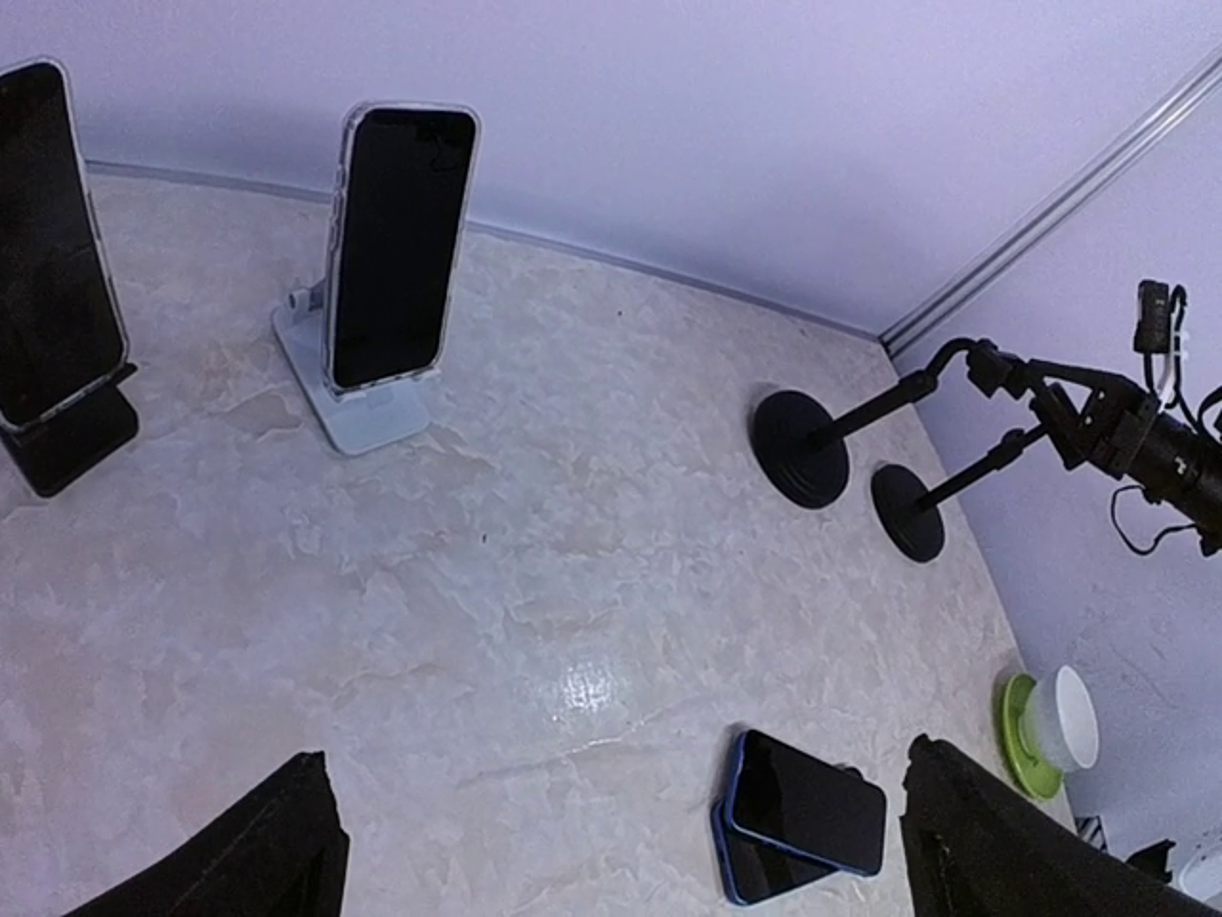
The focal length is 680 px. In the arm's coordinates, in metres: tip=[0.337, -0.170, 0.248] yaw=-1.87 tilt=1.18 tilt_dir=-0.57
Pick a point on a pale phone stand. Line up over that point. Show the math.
Pale phone stand: pixel (363, 421)
Going straight down, the gripper lands at: (336, 844)
Offset right in the picture ≈ -0.026 m (measured parallel to the ground, though from here the point appears right of the landing spot)
Offset up in the picture ≈ 0.227 m
Picture right, in the arm's axes = (cos(yaw), sin(yaw)) = (cos(-1.87), sin(-1.87)) = (-0.295, -0.956)
Picture up, in the arm's axes = (-sin(yaw), cos(yaw)) = (0.956, -0.295)
Move = offset right · picture right + offset up · picture up = -0.026 · (-0.295, -0.956) + 0.227 · (0.956, -0.295) = (0.225, -0.042) m
New position = tip + move = (0.337, -0.170) + (0.225, -0.042) = (0.562, -0.212) m
Length of the move = √(0.225² + (-0.042)²) = 0.229 m
Lined up to begin with (within 0.02 m)? 0.229 ≥ 0.02, so no
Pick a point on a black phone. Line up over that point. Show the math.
Black phone: pixel (795, 803)
Going straight down, the gripper lands at: (336, 844)
Offset right in the picture ≈ 0.278 m
Offset up in the picture ≈ 0.040 m
Picture right, in the arm's axes = (cos(yaw), sin(yaw)) = (cos(-1.87), sin(-1.87)) = (-0.295, -0.956)
Picture up, in the arm's axes = (-sin(yaw), cos(yaw)) = (0.956, -0.295)
Move = offset right · picture right + offset up · picture up = 0.278 · (-0.295, -0.956) + 0.040 · (0.956, -0.295) = (-0.044, -0.278) m
New position = tip + move = (0.337, -0.170) + (-0.044, -0.278) = (0.293, -0.448) m
Length of the move = √((-0.044)² + (-0.278)²) = 0.281 m
Lined up to begin with (within 0.02 m)? 0.281 ≥ 0.02, so no
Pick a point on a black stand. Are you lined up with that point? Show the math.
Black stand: pixel (58, 449)
Going straight down, the gripper lands at: (336, 844)
Offset right in the picture ≈ -0.182 m
Offset up in the picture ≈ 0.147 m
Picture right, in the arm's axes = (cos(yaw), sin(yaw)) = (cos(-1.87), sin(-1.87)) = (-0.295, -0.956)
Picture up, in the arm's axes = (-sin(yaw), cos(yaw)) = (0.956, -0.295)
Move = offset right · picture right + offset up · picture up = -0.182 · (-0.295, -0.956) + 0.147 · (0.956, -0.295) = (0.194, 0.131) m
New position = tip + move = (0.337, -0.170) + (0.194, 0.131) = (0.531, -0.039) m
Length of the move = √(0.194² + 0.131²) = 0.234 m
Lined up (within 0.02 m)? 0.234 ≥ 0.02, so no
